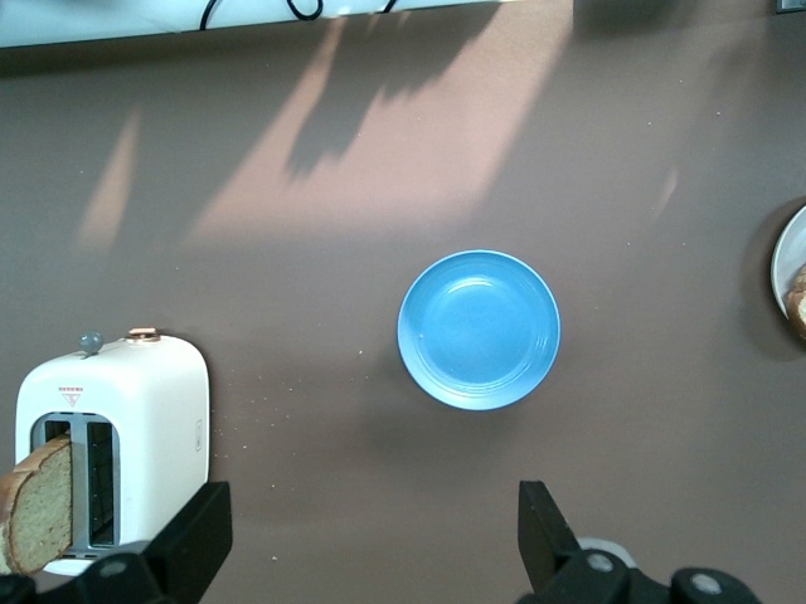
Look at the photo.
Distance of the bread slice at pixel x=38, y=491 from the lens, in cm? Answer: Its depth is about 43.9cm.
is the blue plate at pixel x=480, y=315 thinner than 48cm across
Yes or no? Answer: Yes.
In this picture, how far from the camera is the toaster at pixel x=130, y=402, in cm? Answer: Depth: 47.3cm.
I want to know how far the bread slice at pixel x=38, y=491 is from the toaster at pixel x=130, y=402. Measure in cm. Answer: Somewhere around 10.4cm.
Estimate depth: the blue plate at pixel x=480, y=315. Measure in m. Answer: Roughly 0.615m from the viewpoint.
